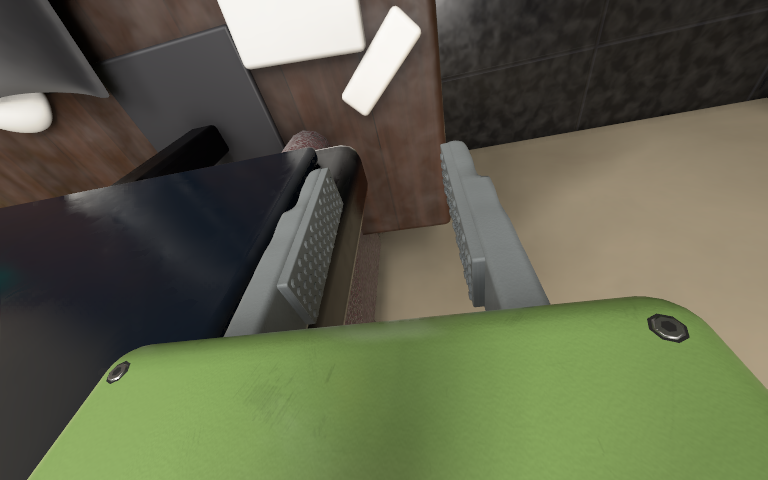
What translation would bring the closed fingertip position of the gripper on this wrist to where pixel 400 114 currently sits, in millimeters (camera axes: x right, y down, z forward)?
(25, -168, 318)

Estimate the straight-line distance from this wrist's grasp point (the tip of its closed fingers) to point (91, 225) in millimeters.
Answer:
237

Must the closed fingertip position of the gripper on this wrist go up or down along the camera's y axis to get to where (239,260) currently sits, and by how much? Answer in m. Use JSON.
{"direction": "down", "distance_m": 0.047}

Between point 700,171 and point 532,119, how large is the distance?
21.67 inches

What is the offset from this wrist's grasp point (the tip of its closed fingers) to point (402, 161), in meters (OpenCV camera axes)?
(0.032, -0.107, 0.373)

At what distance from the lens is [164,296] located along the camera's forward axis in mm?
132

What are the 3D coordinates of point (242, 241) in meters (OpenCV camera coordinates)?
(-0.077, 0.001, 0.153)

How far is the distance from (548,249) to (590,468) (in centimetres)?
84.3

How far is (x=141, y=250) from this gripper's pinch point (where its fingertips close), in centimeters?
15.7

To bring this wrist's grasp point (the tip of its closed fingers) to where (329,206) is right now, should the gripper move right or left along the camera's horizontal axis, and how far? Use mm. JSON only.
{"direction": "left", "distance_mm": 26}

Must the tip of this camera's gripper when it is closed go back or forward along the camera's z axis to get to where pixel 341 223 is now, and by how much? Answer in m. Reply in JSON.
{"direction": "forward", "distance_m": 0.052}

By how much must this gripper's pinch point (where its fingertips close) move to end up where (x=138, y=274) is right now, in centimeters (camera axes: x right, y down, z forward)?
(-13.4, 5.5, 0.9)

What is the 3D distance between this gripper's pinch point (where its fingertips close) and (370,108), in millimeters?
343

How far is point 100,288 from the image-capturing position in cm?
14.9

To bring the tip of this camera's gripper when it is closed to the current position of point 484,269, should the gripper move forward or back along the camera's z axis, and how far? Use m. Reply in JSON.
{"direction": "back", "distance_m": 0.068}

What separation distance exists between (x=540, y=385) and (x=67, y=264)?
0.851 feet

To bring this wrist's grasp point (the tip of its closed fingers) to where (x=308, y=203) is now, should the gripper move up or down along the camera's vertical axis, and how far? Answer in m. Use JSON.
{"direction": "down", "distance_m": 0.022}

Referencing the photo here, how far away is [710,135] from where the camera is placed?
3.182 feet

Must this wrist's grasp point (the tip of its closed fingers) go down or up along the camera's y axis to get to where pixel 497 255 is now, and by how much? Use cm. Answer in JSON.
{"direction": "down", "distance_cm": 4.1}

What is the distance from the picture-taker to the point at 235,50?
40.0cm
